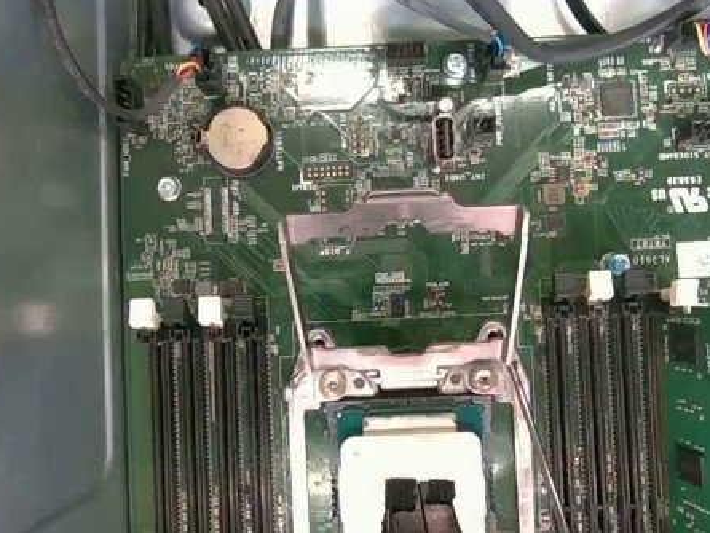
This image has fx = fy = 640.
Has the spot at x=707, y=256 got more than 0.3 meters of space between it and the camera?
No.

Is the green motherboard at x=595, y=190 in front of the spot at x=426, y=495, as seen from the camera?
No.

Estimate depth: the thin dull-silver cpu cover at x=404, y=206. I need it in m. No need to be exact.
0.20 meters.

From this vantage point, how far off is the spot at x=626, y=40? I need it in m. No need to be exact.
0.19 meters.

Less than 0.1 meters between the lens and the spot at x=351, y=270?
No.

